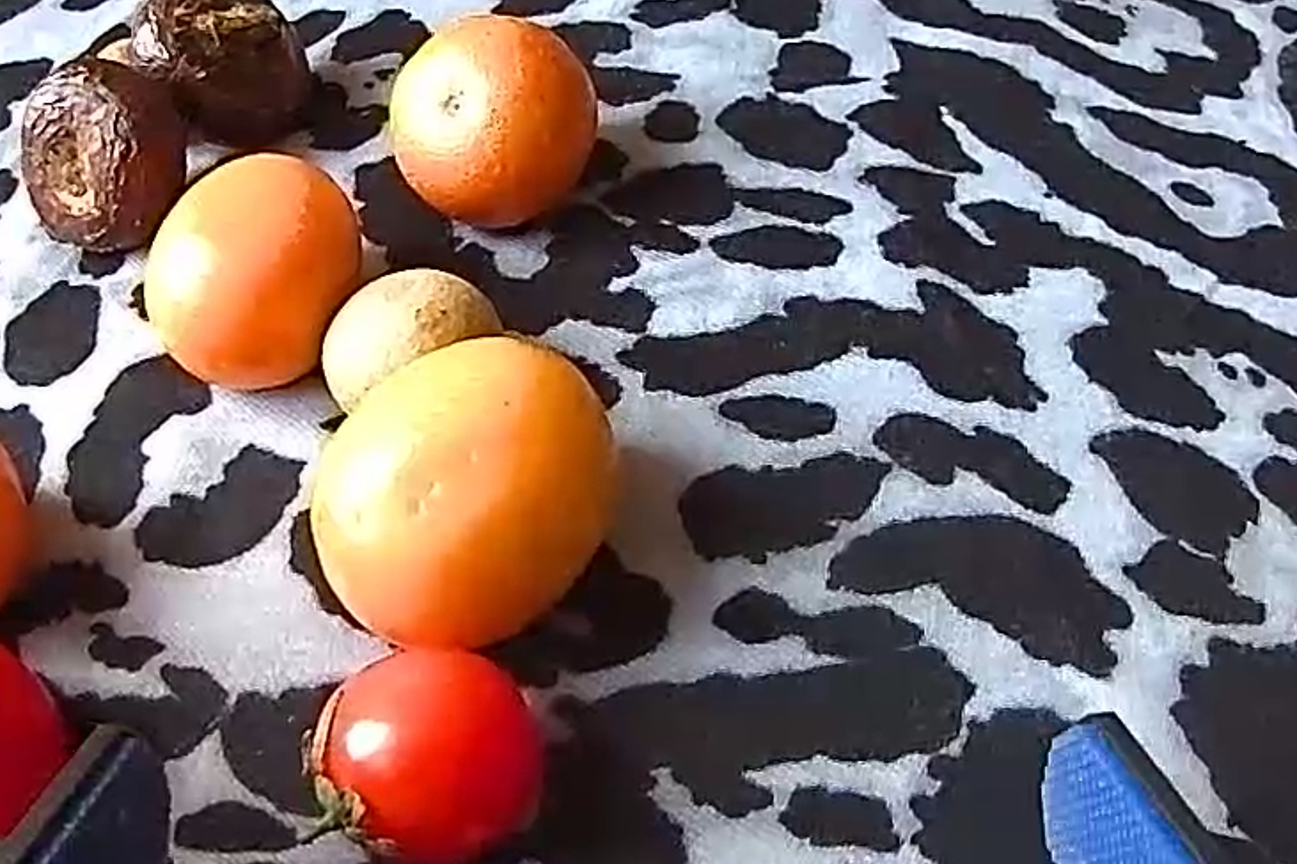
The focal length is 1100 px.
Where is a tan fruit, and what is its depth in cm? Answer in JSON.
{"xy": [401, 316], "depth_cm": 16.0}
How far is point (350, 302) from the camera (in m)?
0.167
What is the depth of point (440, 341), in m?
0.159
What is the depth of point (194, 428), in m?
0.176
